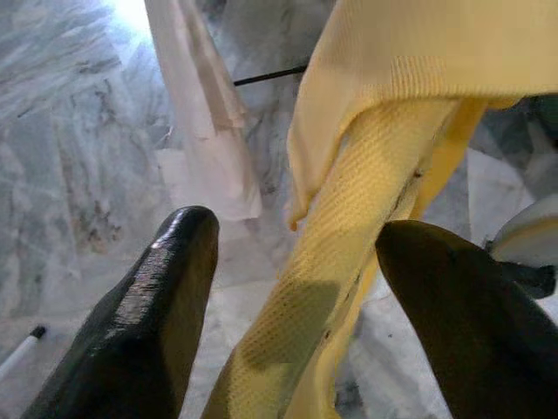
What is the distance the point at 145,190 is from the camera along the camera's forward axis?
1024 millimetres

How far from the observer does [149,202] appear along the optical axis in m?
1.005

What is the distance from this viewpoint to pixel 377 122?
75 millimetres

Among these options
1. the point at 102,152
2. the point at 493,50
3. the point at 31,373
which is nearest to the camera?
the point at 493,50

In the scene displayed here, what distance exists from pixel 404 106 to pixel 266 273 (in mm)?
821

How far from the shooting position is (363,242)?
0.252ft

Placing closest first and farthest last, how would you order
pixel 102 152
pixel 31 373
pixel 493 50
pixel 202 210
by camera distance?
pixel 493 50, pixel 202 210, pixel 31 373, pixel 102 152

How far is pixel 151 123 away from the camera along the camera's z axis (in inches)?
45.03

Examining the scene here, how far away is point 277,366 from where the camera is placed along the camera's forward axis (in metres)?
0.072

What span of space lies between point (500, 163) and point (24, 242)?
1330 mm

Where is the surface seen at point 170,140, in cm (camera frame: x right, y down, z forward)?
(-34.7, -20.8, 109.7)

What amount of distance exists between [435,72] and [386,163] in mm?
19

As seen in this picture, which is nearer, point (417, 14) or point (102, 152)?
point (417, 14)

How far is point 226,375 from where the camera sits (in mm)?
75

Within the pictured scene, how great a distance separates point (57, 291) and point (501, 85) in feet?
3.578

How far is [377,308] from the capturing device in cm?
81.6

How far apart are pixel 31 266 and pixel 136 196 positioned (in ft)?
1.093

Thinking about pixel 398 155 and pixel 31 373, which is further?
pixel 31 373

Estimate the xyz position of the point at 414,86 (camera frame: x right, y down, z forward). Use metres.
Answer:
(0.025, -0.023, 0.066)

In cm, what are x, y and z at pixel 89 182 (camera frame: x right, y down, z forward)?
(-58.4, -7.6, 106.7)

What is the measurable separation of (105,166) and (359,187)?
1.162m

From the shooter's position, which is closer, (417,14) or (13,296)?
(417,14)

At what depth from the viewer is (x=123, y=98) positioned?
3.994 ft
